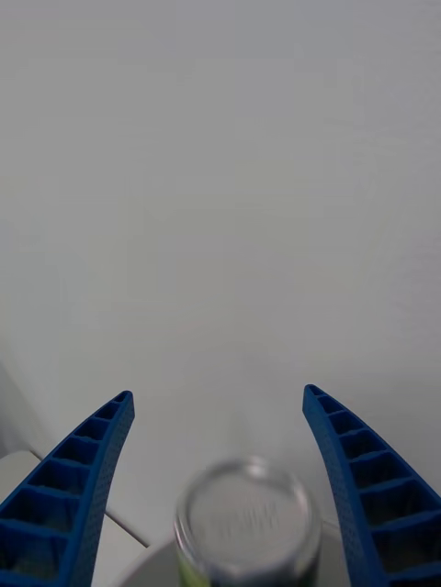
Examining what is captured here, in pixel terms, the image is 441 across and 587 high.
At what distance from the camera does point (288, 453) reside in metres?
0.245

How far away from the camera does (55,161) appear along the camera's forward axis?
277 millimetres

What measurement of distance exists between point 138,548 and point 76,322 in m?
0.311

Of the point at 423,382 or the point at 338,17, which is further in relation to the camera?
the point at 423,382

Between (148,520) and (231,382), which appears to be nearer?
(231,382)

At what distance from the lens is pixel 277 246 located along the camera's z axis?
0.195 meters

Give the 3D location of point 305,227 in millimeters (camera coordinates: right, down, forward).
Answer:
(45, -35, 183)

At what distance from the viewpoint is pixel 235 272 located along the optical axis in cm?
21.6

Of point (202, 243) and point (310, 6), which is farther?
point (202, 243)

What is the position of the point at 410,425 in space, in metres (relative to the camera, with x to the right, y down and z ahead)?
(0.102, 0.068, 0.189)

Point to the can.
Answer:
[249, 532]

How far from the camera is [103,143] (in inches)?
9.41

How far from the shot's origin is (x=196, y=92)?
189mm

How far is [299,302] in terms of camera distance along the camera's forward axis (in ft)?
0.654

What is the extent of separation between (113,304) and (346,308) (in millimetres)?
188

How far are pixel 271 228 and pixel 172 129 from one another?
8.1 cm

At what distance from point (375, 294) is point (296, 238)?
0.158 ft

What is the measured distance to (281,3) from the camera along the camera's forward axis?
0.497ft
